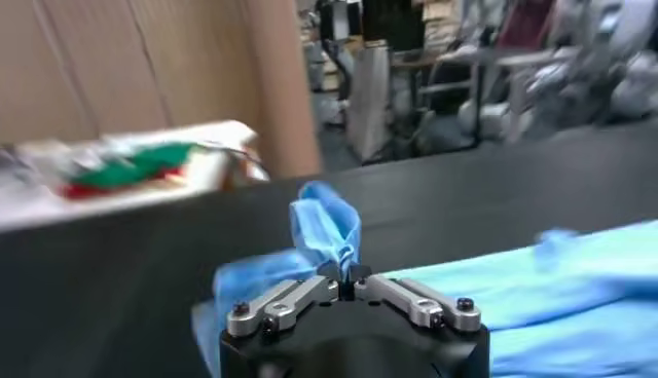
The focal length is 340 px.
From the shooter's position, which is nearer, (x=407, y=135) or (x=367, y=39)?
(x=367, y=39)

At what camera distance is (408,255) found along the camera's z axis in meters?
0.381

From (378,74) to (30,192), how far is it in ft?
6.801

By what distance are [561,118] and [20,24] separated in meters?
3.856

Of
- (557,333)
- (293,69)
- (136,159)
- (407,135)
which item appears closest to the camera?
(557,333)

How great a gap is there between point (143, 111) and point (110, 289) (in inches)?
57.73

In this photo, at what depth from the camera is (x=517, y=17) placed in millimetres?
1715

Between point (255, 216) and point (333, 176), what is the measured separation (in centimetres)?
15.9

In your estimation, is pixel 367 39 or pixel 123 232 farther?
pixel 367 39

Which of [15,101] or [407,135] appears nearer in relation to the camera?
[15,101]

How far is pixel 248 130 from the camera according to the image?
1134 millimetres

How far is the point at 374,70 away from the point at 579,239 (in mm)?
2200

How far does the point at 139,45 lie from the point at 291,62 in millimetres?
669

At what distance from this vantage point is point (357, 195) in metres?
0.521

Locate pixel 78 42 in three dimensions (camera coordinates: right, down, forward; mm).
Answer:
(-1155, -679, 1538)

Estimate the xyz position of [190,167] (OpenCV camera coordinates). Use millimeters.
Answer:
(-301, -48, 728)

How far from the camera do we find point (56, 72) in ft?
5.314

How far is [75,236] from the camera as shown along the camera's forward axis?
51.9 cm

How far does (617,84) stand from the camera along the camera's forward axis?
1.649m

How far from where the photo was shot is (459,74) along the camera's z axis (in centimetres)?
366.9

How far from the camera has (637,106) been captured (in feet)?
5.591

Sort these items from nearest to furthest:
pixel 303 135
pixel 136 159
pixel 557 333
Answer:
pixel 557 333, pixel 136 159, pixel 303 135

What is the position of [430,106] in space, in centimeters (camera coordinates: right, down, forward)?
(116.3, -97.2, 389.9)
